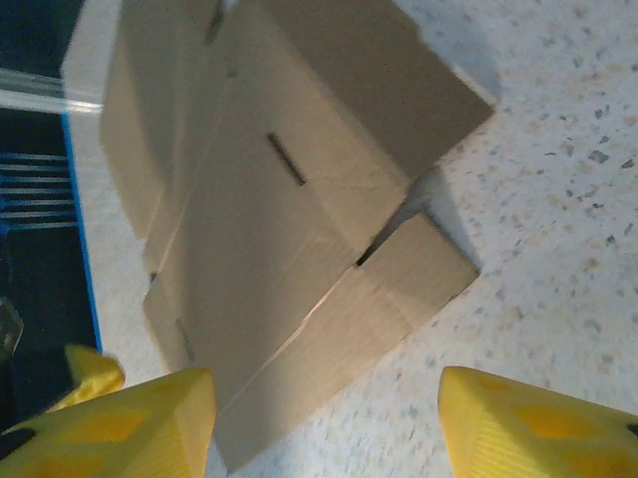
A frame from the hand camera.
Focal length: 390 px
Prompt: What depth does the camera see the spot at pixel 185,429 at? Tell me briefly.
Response: 7.7 centimeters from the camera.

Prompt: how about the spot at pixel 199,56, is it farther than 16 centimeters from the camera
(Y/N)
Response: Y

Prompt: At what distance from the camera does the spot at pixel 236,425 appear? Tell me briefly.
Response: Its depth is about 28.9 centimeters.

Prompt: the spot at pixel 203,147 further than 16 centimeters from cam
(Y/N)
Response: Y

Prompt: Let me know the depth of the spot at pixel 547,164. Tell me briefly.
Response: Around 12.6 centimeters.

Prompt: For my depth test, please say which of the spot at pixel 567,92 and the spot at pixel 34,290 is the farther object. Tell me briefly.
Response: It would be the spot at pixel 34,290.

Prompt: Measure how far the spot at pixel 203,147 and the spot at pixel 199,56 are from each other. Tell me briefly.
Response: I get 6.1 centimeters.

Prompt: how far apart the spot at pixel 567,92 and the spot at pixel 236,425
Tell me briefly.
Response: Looks like 28.6 centimeters.

